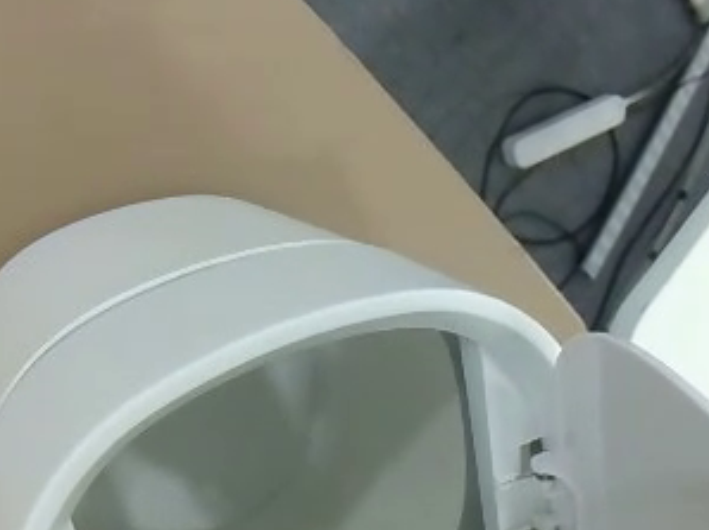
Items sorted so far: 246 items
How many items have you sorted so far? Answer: 246 items
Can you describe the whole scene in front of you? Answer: A white, rounded container with its hinged lid open fills the lower part of the view, next to a tan surface. Beyond the surface's edge is a grey floor with dark cables, a white block on a cord and a long pale strip. Part of another bright white object shows at the right edge.
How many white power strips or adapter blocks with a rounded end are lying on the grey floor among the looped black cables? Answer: One
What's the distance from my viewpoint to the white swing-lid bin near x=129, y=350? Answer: Approx. 15.0 cm
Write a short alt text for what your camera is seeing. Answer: An open white container with a rounded rim on a tan surface, with cables on the grey floor beyond.
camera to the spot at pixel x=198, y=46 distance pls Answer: Approx. 26.4 cm
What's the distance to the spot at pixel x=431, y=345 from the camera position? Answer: Approx. 22.6 cm
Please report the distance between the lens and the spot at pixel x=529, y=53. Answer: Approx. 142.1 cm
